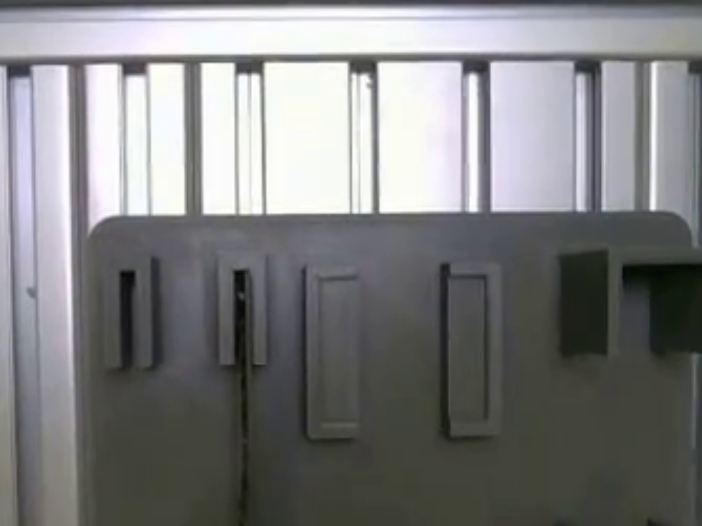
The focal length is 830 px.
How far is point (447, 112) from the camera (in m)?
0.288
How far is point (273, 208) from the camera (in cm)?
28.8
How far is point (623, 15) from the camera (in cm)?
29.0
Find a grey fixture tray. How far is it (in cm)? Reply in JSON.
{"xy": [472, 382], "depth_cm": 27.7}
